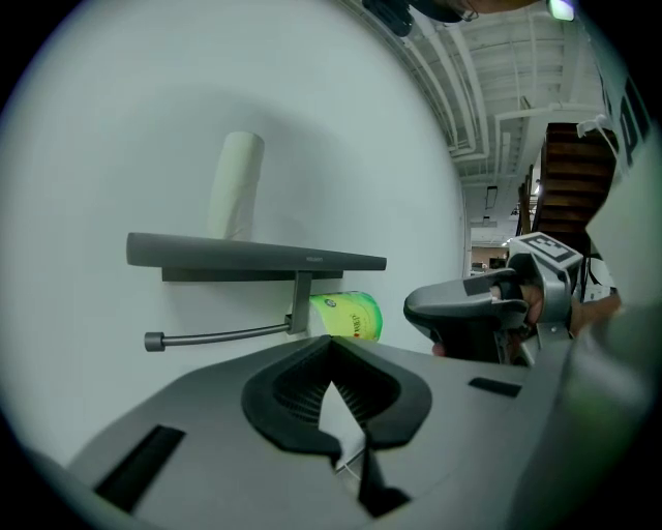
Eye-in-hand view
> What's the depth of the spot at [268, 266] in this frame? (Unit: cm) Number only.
11.2
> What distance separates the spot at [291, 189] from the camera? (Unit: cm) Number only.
21.2
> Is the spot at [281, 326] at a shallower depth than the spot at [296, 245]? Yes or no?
Yes
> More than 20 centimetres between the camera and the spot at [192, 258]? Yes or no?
No
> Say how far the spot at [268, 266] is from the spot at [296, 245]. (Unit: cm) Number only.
11.9
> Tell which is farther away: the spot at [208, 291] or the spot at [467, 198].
spot at [467, 198]
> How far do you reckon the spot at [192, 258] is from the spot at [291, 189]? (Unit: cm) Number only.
17.2
